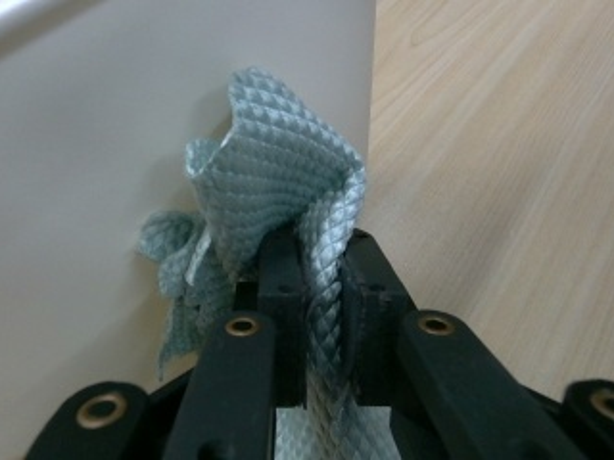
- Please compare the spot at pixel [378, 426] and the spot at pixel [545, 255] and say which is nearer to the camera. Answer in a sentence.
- The spot at pixel [378, 426] is closest.
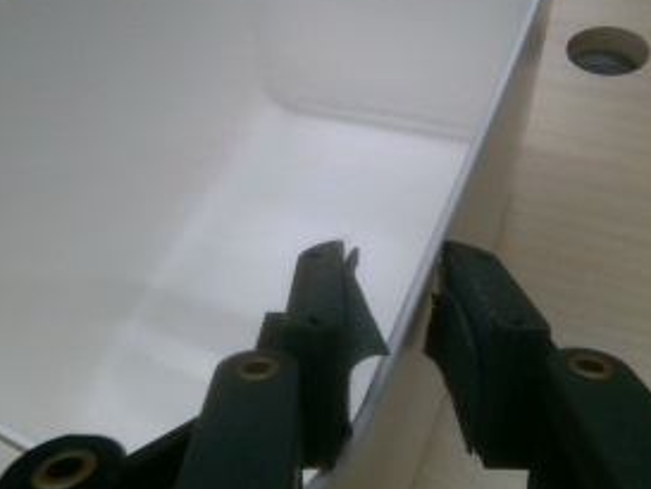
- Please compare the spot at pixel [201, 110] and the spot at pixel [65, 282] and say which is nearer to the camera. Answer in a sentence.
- The spot at pixel [65, 282] is closest.
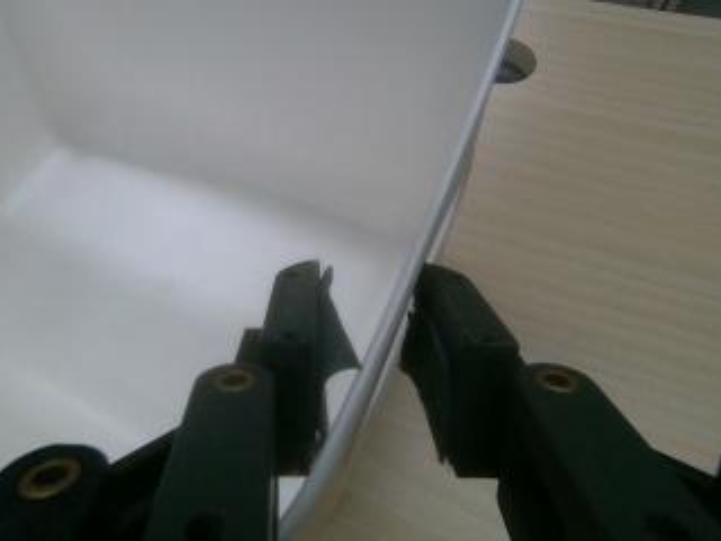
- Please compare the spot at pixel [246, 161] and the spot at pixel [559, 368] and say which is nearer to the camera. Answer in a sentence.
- The spot at pixel [559, 368] is closest.
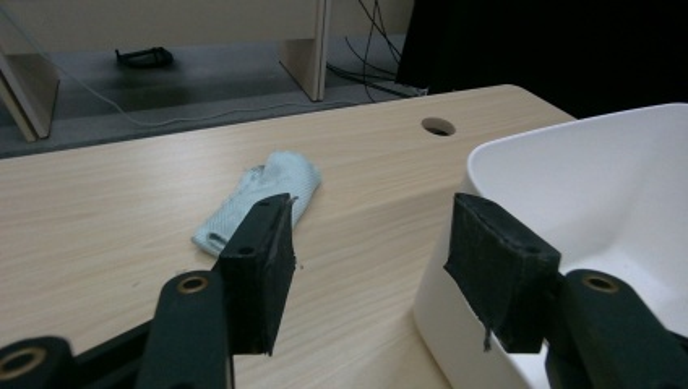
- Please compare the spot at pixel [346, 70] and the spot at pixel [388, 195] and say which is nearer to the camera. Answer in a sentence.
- The spot at pixel [388, 195] is closest.
